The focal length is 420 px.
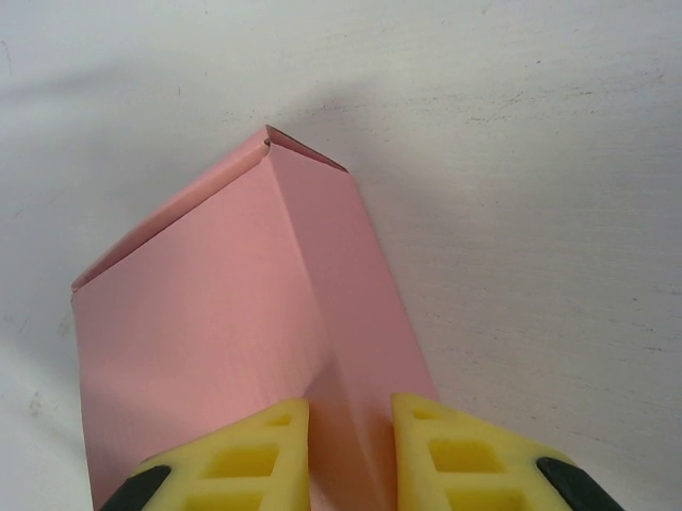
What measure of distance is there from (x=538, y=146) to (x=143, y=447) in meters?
0.138

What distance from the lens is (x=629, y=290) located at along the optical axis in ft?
0.304

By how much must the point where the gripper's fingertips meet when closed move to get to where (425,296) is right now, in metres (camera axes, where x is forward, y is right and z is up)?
(0.024, 0.022, 0.024)

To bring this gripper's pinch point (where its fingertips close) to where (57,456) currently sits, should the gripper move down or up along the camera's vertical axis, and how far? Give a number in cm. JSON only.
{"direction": "down", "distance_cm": 7.0}

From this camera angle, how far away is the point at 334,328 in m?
0.089

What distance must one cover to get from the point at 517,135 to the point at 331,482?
0.094m

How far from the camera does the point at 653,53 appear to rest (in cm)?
9.4

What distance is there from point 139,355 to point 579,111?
0.137 meters

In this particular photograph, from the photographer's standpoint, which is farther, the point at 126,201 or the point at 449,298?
the point at 126,201

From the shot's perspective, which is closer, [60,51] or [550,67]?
[550,67]

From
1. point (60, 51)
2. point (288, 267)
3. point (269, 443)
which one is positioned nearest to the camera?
point (269, 443)

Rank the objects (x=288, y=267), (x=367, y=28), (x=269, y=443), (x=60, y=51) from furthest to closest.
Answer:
1. (x=60, y=51)
2. (x=367, y=28)
3. (x=288, y=267)
4. (x=269, y=443)

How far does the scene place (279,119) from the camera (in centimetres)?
15.2

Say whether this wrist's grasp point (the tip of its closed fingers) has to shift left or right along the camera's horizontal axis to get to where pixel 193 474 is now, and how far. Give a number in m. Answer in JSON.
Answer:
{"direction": "left", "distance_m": 0.024}

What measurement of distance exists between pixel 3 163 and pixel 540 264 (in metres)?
0.343

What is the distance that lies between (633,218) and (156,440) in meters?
0.136

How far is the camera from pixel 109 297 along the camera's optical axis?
0.134m

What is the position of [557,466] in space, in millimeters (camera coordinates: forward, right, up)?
(62, 32, -32)

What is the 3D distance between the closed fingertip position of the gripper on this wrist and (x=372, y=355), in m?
0.014

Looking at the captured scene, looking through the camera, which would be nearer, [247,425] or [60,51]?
[247,425]

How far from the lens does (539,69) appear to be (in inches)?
4.19

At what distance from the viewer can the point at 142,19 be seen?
0.207m

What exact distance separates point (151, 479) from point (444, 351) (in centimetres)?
7.7

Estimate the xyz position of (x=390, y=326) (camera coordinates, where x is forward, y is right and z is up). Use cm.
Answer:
(10.9, 1.2, -1.9)

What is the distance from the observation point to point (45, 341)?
23.2 cm

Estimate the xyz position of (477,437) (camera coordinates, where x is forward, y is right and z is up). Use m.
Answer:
(0.072, 0.023, -0.032)

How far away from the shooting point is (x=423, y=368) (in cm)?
11.3
